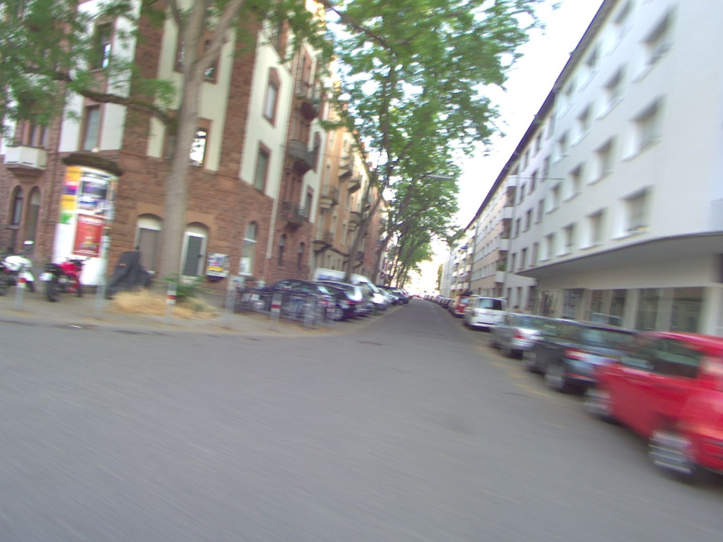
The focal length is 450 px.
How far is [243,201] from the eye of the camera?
72.1 ft

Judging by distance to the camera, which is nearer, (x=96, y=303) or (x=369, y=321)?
(x=96, y=303)

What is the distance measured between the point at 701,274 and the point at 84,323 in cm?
1435

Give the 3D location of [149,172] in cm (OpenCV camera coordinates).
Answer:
(-925, -414, 1939)

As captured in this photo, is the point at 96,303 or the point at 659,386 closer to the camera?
the point at 659,386

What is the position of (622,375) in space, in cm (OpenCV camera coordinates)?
(371, 142, 637)

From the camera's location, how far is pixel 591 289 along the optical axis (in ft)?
59.9

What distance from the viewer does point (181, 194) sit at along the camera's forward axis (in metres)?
12.9

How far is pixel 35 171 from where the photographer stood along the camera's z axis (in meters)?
21.6

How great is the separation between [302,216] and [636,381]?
2487cm

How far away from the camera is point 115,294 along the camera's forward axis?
42.2 ft

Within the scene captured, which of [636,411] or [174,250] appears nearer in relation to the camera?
[636,411]

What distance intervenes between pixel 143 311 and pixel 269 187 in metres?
14.5

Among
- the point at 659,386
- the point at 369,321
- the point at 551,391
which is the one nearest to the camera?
the point at 659,386

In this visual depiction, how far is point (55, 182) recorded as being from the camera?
21414mm

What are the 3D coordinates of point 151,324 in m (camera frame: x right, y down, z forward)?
(-5.05, 1.22, 10.56)

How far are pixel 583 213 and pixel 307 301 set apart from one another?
1280 centimetres

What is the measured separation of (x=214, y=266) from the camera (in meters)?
20.4

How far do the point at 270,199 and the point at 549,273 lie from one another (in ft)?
50.3

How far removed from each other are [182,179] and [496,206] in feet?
146

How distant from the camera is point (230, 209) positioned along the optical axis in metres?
21.0

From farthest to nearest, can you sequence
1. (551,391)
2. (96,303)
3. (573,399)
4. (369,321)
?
(369,321) > (96,303) > (551,391) > (573,399)

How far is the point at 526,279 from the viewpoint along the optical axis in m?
30.7
